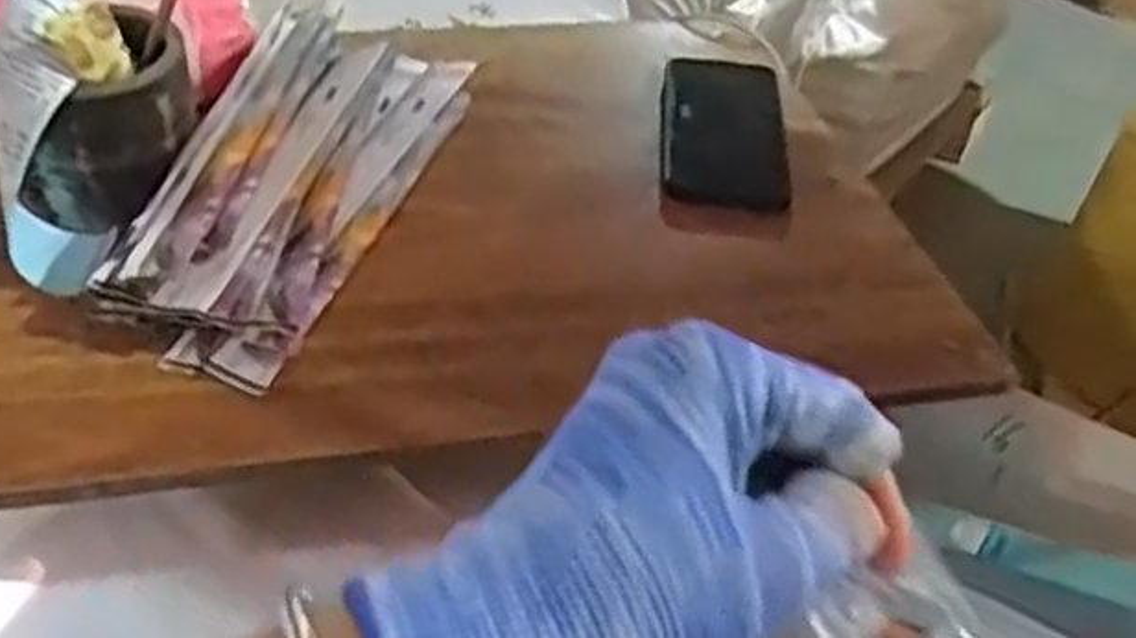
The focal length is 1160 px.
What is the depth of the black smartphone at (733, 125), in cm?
75.3
